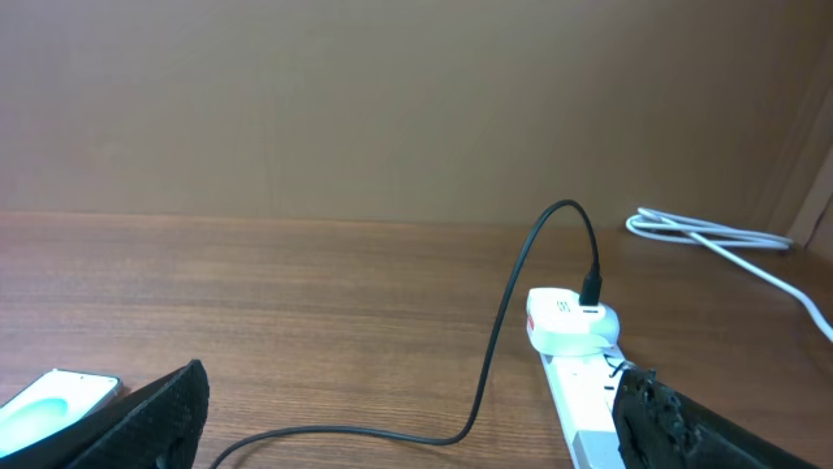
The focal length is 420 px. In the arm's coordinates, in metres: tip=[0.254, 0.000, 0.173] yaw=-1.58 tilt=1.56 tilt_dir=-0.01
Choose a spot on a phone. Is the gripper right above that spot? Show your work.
Phone: pixel (65, 395)
Where the gripper would land: below the image
Offset right in the image ≈ -0.259 m
Offset up in the image ≈ 0.161 m
Image right, in the arm's axes = (cos(yaw), sin(yaw)) = (cos(-1.58), sin(-1.58)) = (-0.009, -1.000)
Image up, in the arm's axes = (-sin(yaw), cos(yaw)) = (1.000, -0.009)
Move = offset right × image right + offset up × image up = -0.259 × (-0.009, -1.000) + 0.161 × (1.000, -0.009) = (0.163, 0.258) m
Target = tip + move = (0.254, 0.000) + (0.163, 0.258) = (0.417, 0.258) m
Distance to move = √(0.163² + 0.258²) = 0.305 m
Lined up (within 0.02 m)? 0.305 ≥ 0.02, so no
